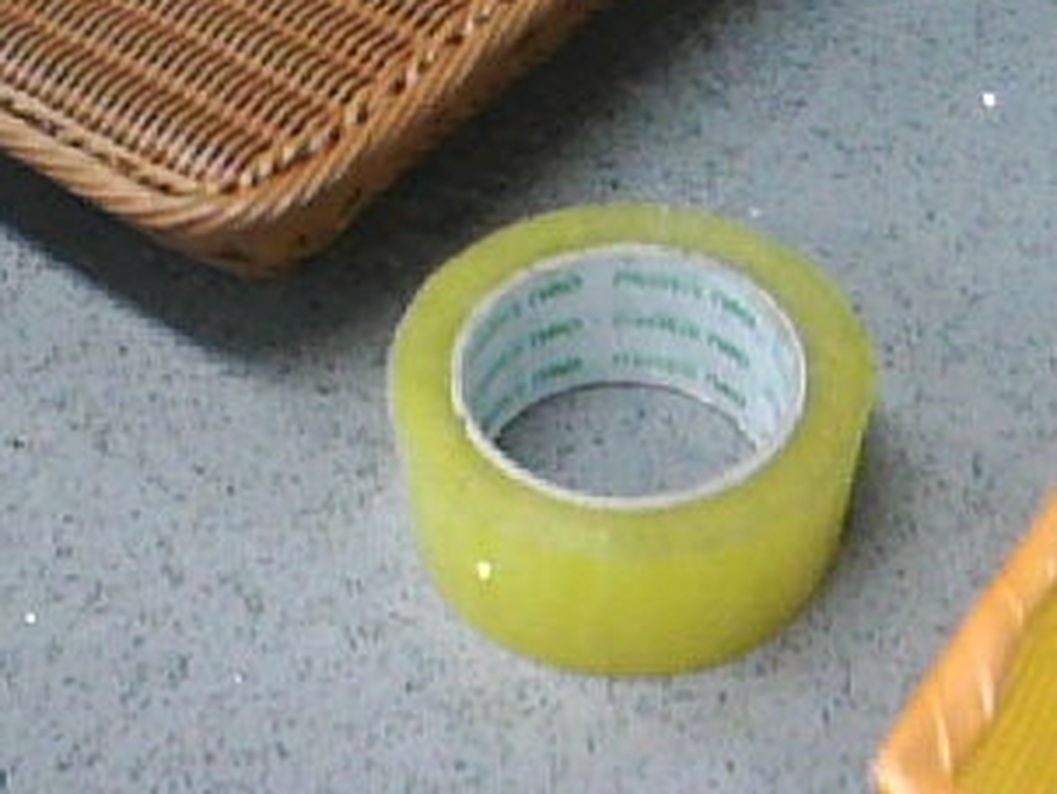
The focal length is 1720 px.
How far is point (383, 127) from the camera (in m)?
0.430
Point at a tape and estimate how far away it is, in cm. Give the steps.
Location: (673, 299)
Edges: (631, 208), (631, 673)
Size in pixels = 673 - 208 = 465 px
Physical size ≈ 11.7 cm
Distance = focal length · physical size / size in pixels = 1720 · 11.7 / 465 = 43.3 cm
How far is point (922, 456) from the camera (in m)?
0.439
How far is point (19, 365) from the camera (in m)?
0.475
